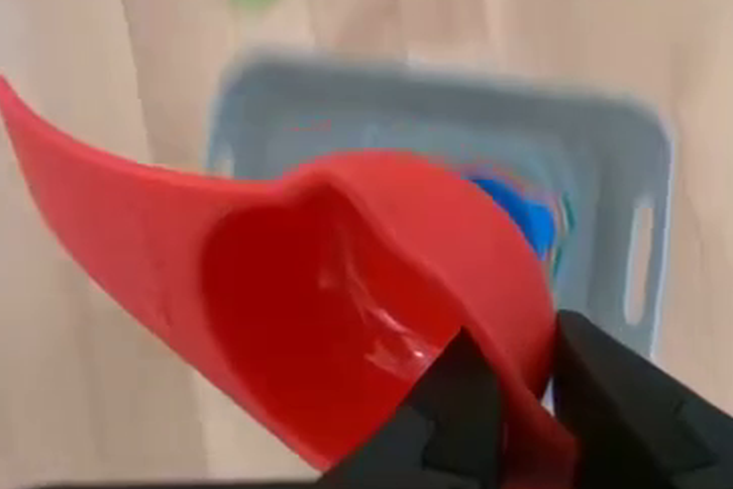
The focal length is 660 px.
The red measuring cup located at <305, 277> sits 4.5 centimetres from the gripper's fingertips.
